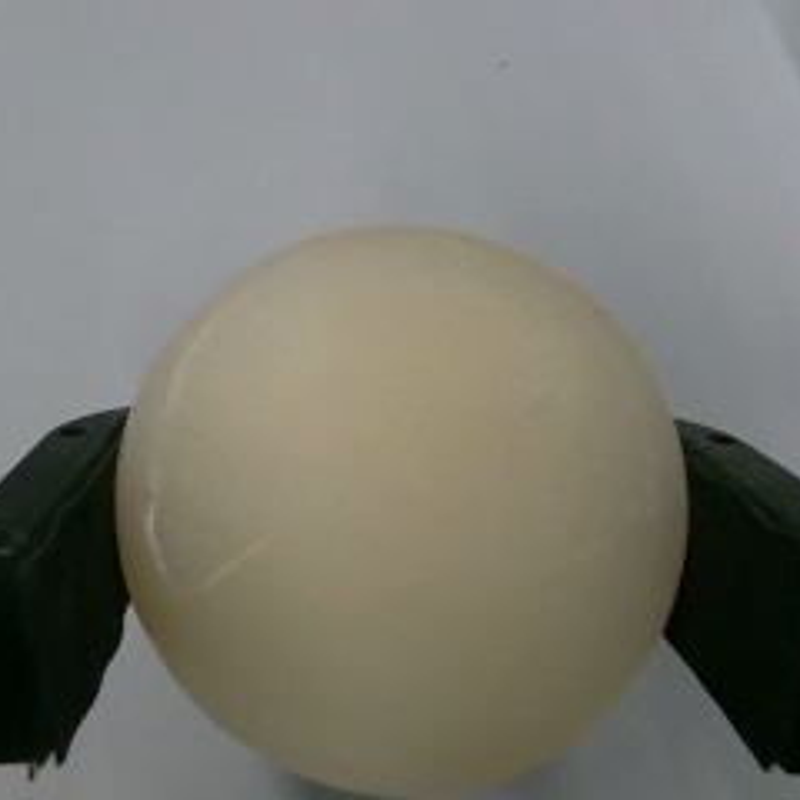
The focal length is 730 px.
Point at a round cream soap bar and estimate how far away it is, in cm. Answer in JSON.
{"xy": [405, 485], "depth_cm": 7.3}
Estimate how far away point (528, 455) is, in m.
0.074
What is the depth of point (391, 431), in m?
0.074
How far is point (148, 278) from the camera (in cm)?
14.8
